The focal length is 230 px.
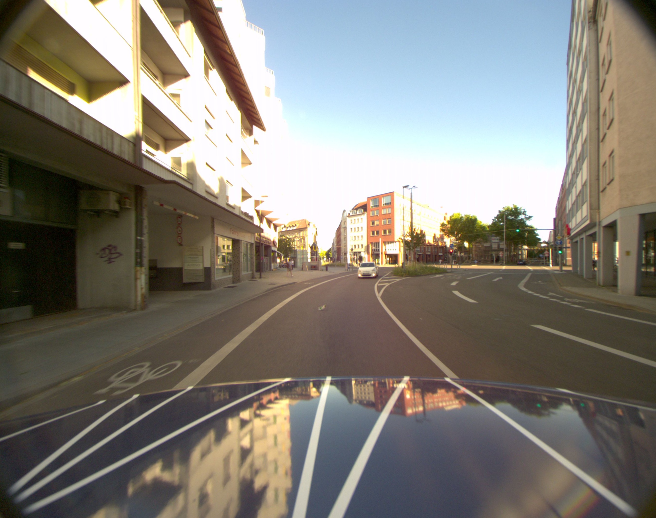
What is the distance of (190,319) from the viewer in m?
6.89

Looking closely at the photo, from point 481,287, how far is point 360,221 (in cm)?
6591

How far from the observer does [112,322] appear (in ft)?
20.1

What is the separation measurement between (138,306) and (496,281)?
21686mm

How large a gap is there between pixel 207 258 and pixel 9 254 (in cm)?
653

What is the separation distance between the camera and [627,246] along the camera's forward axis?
9.71 metres

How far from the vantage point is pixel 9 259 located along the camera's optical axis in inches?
204

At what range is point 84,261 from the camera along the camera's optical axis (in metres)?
6.57

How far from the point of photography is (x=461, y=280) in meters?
18.3

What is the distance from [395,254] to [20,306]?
74.1 metres

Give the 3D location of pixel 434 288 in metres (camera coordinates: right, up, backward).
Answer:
(6.17, -1.60, -13.48)

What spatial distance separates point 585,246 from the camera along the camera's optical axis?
18257mm

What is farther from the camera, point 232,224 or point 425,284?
point 425,284

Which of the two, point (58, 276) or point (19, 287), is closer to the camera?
point (19, 287)

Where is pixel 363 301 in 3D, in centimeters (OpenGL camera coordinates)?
(139, -164, -947)

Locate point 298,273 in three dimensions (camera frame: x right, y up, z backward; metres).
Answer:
(-4.01, -1.50, -29.80)

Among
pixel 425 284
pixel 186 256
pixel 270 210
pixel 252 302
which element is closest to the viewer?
pixel 252 302

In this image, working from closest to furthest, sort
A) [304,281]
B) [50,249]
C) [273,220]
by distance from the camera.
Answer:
1. [50,249]
2. [304,281]
3. [273,220]

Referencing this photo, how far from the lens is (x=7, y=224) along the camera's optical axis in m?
5.14

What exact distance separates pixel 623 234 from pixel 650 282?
10251 millimetres

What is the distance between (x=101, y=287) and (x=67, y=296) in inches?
28.9

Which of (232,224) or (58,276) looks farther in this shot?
(232,224)

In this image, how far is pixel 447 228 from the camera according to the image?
74.5 m
